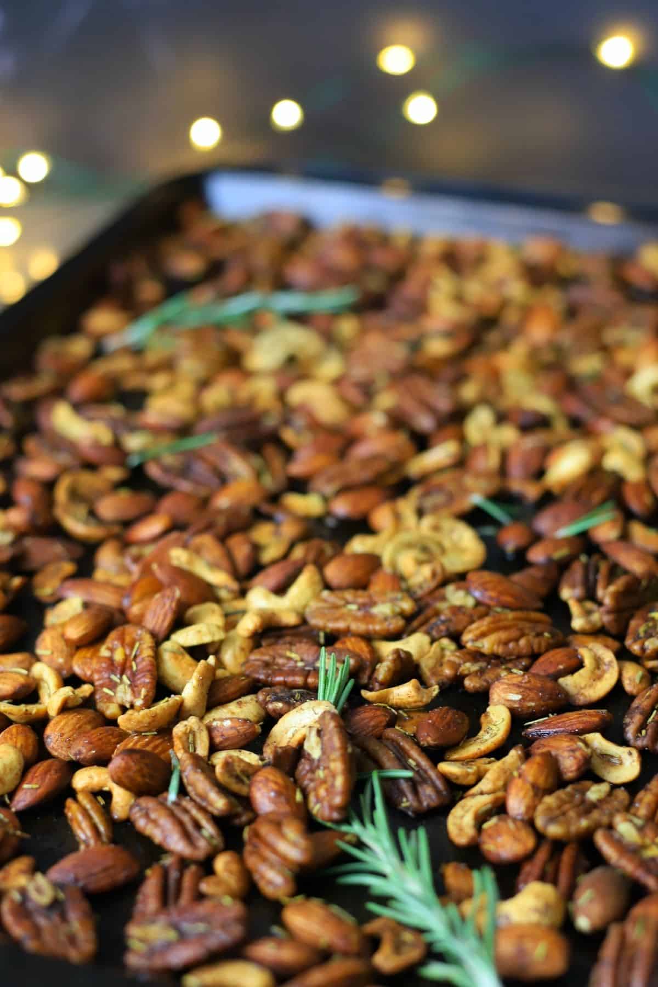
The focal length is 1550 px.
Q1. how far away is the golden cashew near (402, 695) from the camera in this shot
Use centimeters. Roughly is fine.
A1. 40 cm

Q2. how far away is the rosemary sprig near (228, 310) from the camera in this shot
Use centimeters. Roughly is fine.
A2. 58 cm

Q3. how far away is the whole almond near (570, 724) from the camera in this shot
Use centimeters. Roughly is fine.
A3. 39 cm

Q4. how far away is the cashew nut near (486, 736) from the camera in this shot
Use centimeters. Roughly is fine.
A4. 39 cm

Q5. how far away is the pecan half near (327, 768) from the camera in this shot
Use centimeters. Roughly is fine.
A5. 37 cm

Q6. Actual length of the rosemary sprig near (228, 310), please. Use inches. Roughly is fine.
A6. 4 in

